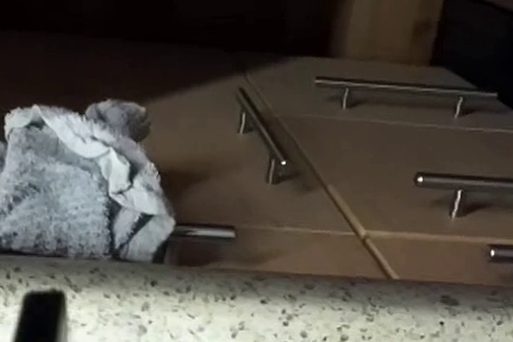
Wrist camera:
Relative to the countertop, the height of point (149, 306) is 0 cm.
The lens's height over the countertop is 39 cm.
